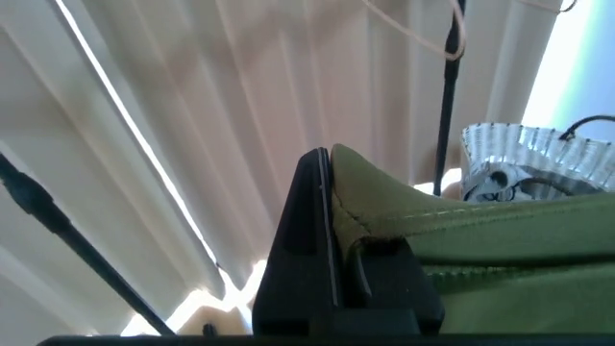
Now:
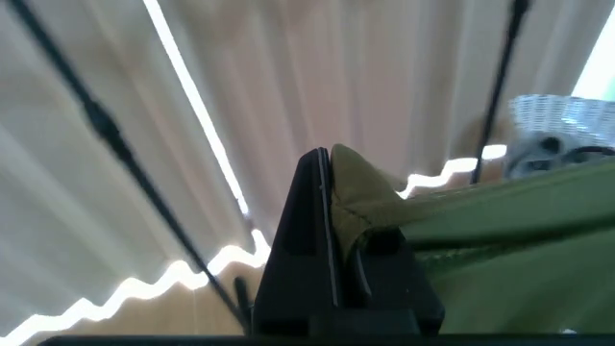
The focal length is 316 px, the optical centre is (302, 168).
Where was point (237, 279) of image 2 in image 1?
[207, 326]
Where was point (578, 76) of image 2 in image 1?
[525, 104]
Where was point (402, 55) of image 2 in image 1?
[357, 92]
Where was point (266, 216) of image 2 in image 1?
[234, 257]
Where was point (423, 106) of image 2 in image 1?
[383, 138]
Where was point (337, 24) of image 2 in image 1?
[290, 67]
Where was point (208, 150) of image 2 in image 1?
[166, 196]
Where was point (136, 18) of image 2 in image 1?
[80, 72]
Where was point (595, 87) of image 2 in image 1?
[541, 114]
